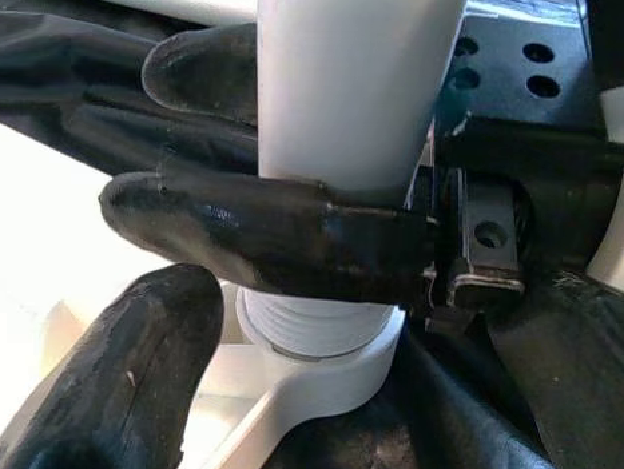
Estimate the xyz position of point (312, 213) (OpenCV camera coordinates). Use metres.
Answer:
(0.000, -0.004, 0.097)

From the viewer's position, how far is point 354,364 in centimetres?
15.6

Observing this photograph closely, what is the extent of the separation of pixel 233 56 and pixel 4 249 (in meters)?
0.13

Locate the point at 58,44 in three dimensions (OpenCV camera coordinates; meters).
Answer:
(-0.143, -0.107, 0.304)

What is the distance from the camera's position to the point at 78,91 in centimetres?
29.8

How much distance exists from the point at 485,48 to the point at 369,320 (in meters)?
0.08

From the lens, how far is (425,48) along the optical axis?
8.8cm

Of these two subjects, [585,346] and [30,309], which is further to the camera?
[30,309]

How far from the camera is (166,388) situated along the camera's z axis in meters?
0.07

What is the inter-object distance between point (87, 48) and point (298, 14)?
258 mm

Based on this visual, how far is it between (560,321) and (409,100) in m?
0.04

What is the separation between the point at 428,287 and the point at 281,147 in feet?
0.13

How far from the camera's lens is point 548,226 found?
0.10m

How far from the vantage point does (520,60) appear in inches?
4.13

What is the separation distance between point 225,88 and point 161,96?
2.1cm

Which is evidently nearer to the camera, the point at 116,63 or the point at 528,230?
the point at 528,230

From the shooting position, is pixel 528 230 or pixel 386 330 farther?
pixel 386 330

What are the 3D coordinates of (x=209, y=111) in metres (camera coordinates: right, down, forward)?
(-0.029, -0.035, 0.153)

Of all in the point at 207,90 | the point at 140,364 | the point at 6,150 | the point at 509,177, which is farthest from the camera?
the point at 6,150

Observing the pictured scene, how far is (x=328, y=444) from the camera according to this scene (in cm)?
17.0

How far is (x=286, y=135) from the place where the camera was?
103 mm

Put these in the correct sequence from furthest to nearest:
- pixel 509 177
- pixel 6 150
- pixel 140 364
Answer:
pixel 6 150 → pixel 509 177 → pixel 140 364

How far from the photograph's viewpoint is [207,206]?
0.10 meters
